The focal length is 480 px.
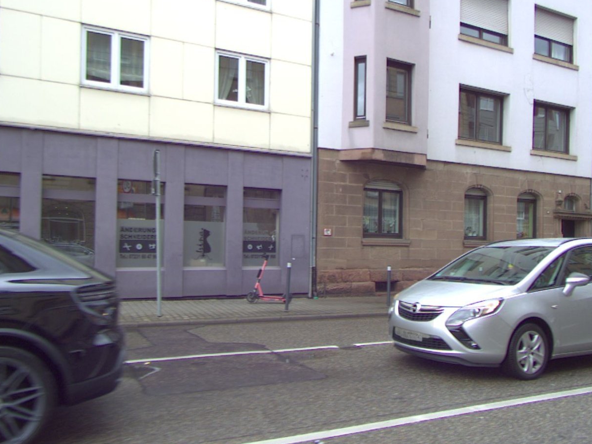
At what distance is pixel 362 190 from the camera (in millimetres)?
15232

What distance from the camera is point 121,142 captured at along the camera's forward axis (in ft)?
36.8

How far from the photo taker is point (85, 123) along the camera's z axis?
10.8m

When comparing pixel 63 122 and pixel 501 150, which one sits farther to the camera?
pixel 501 150

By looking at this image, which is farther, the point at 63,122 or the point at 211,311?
the point at 63,122

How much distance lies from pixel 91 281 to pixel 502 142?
54.5 ft

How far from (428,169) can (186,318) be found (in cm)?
962

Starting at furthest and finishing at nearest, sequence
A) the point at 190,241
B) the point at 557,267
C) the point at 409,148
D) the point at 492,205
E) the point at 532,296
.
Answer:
the point at 492,205, the point at 409,148, the point at 190,241, the point at 557,267, the point at 532,296

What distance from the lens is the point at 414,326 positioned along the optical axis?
585 centimetres

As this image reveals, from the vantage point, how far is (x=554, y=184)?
18.6 m

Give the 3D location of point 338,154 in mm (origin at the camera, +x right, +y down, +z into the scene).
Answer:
(1205, -1857, 14022)

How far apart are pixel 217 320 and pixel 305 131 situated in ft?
19.9

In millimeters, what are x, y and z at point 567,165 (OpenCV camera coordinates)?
(10182, -2048, 18923)

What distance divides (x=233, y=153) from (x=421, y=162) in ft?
19.3

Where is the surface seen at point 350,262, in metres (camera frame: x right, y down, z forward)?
(1.58, 1.13, 14.25)

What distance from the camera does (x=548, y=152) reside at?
18.3 m

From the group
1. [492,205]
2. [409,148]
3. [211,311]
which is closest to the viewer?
[211,311]

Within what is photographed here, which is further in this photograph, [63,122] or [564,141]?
[564,141]

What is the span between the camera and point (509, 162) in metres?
17.4

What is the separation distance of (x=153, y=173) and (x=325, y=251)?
5891 millimetres

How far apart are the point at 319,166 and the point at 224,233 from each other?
11.1 ft

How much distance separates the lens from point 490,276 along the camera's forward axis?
5.85m

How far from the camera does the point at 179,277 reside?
38.4 ft
